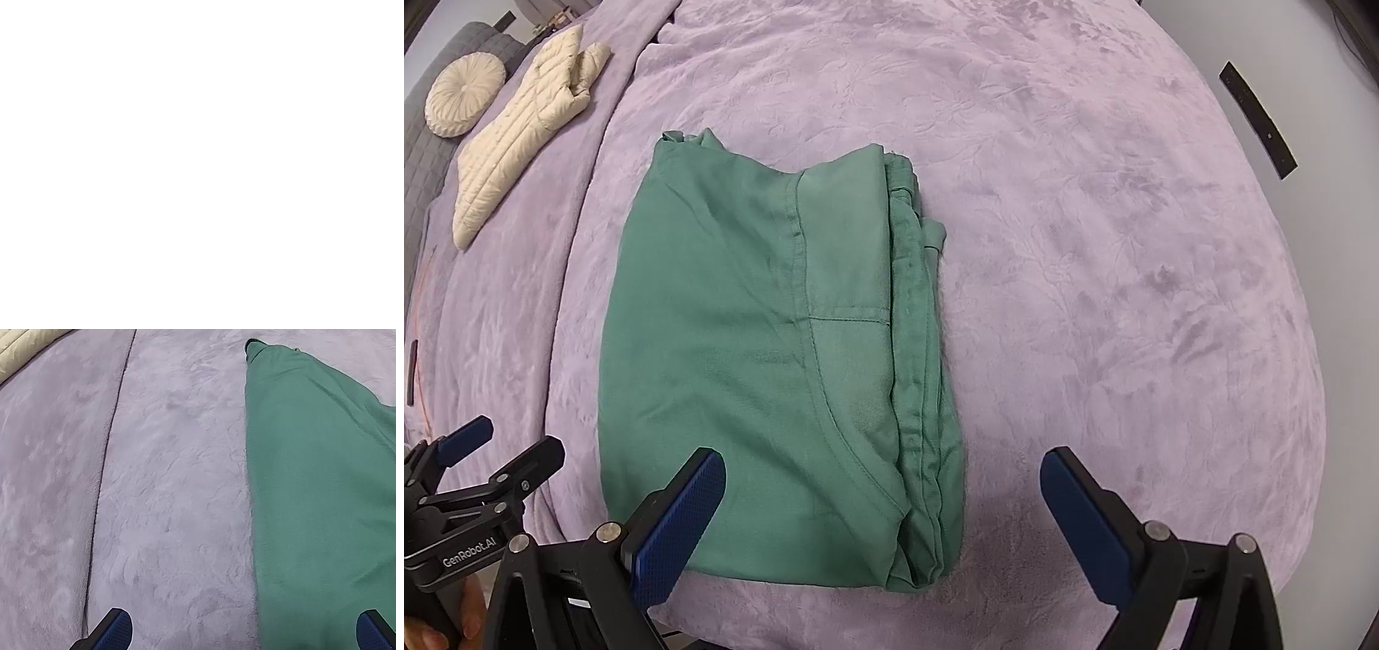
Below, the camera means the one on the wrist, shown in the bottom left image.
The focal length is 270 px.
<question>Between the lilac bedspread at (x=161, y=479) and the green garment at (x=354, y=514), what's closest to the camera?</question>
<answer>The green garment</answer>
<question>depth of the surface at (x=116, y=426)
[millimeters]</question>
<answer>281mm</answer>
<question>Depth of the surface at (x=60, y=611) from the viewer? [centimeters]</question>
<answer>21.0cm</answer>
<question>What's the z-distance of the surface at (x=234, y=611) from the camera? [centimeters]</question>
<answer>19.3cm</answer>
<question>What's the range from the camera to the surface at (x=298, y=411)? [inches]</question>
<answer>8.5in</answer>
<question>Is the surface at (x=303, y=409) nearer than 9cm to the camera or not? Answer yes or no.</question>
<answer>No</answer>
